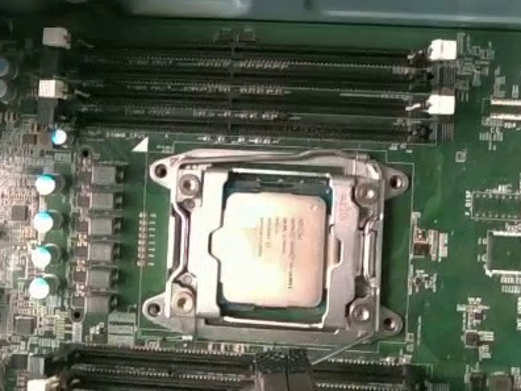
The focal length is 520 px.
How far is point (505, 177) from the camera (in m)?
0.21
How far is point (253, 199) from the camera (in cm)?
20.2
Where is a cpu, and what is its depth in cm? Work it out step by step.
Location: (278, 248)
Endpoints: (209, 250), (325, 250)
Apparent span = 325 - 209 = 116 px
Real span ≈ 4.5 cm
Distance = focal length × real span / apparent span = 520 × 4.5 / 116 = 20.2 cm
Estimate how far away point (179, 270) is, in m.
0.20
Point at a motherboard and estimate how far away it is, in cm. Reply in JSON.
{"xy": [519, 179], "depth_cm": 20.6}
